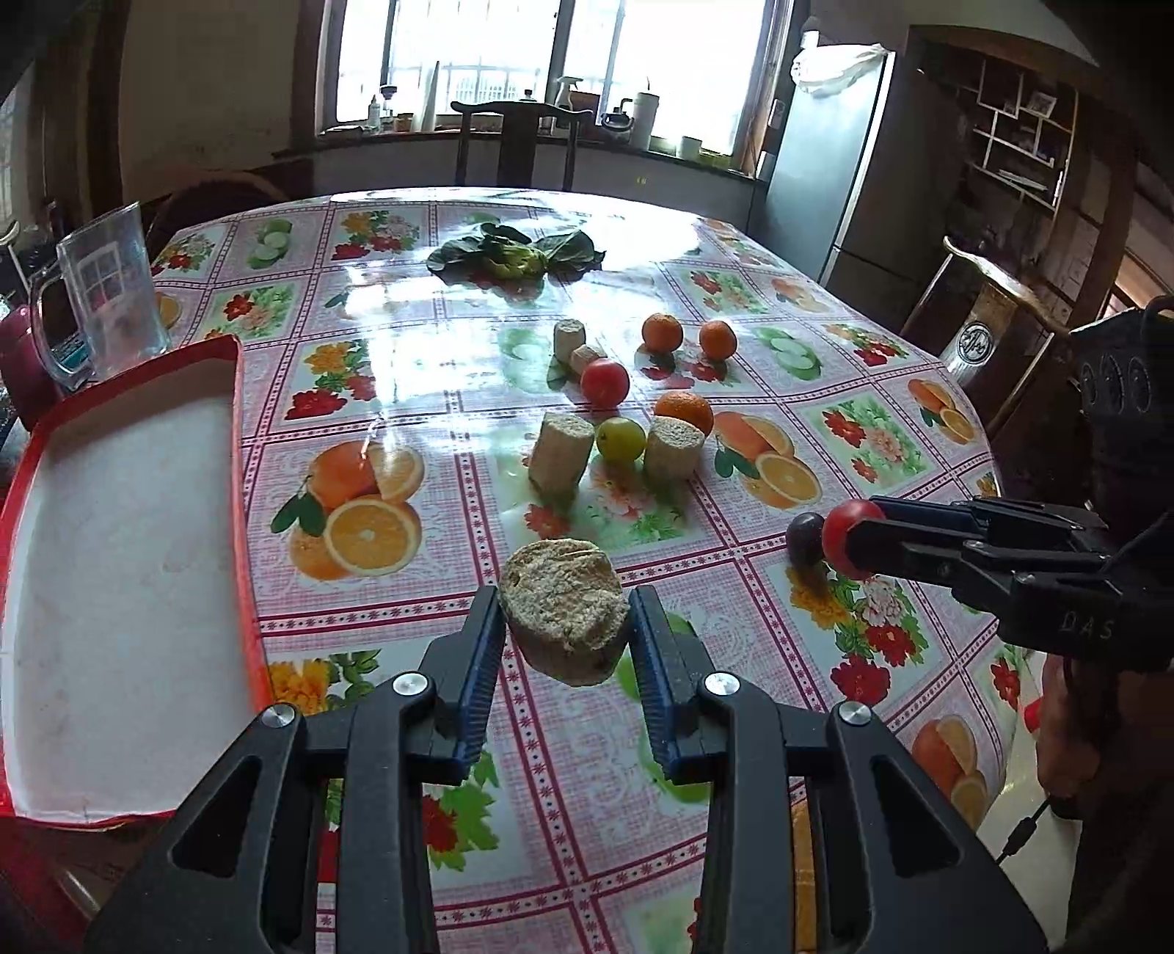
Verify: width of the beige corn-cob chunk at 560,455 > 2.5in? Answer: No
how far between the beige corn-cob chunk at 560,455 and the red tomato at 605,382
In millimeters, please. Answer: 80mm
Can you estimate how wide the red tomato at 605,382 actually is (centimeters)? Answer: 3.1cm
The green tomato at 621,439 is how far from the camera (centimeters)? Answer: 24.3cm
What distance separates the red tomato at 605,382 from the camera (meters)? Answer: 0.275m
